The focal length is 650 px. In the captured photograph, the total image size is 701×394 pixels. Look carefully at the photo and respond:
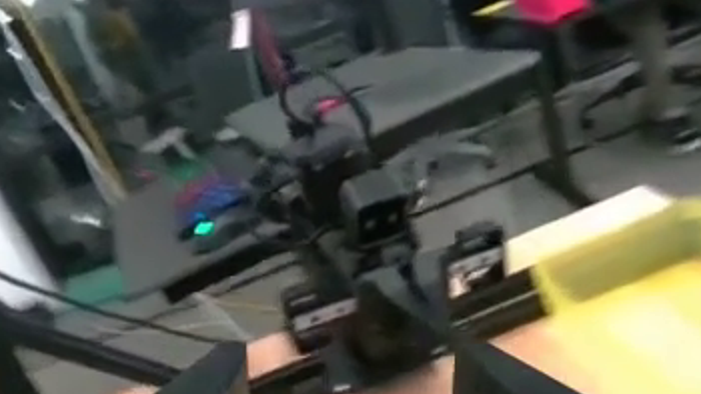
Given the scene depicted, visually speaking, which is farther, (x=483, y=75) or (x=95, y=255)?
(x=95, y=255)

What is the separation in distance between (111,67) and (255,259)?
8.619 feet

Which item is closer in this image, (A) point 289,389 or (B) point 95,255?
(A) point 289,389

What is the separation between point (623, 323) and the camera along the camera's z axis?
0.648 metres

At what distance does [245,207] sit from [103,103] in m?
2.593

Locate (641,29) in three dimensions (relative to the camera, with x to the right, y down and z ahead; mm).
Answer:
(1101, -634, 2648)

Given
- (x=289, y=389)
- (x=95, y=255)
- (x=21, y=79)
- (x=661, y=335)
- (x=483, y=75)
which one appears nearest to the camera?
(x=661, y=335)

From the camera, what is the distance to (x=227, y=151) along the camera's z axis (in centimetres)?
136.0

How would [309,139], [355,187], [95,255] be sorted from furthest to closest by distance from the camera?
[95,255] > [309,139] > [355,187]

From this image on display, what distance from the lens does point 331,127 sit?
1.841 feet

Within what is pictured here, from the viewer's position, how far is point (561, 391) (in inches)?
3.29

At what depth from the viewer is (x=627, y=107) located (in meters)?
3.152

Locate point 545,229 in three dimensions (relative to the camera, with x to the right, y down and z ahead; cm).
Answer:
(24.5, 4.2, 85.0)

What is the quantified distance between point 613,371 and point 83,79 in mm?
3200

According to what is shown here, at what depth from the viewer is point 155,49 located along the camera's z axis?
3.313m

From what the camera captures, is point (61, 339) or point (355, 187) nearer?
point (355, 187)

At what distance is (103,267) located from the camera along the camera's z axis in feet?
11.753

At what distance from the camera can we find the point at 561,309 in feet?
2.140

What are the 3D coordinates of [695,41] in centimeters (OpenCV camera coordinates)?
(162.5, -73.1, 330.7)

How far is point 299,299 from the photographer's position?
0.488 m

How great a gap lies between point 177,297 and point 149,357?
1.073ft

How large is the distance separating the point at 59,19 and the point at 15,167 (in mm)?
808

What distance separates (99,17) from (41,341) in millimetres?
2968
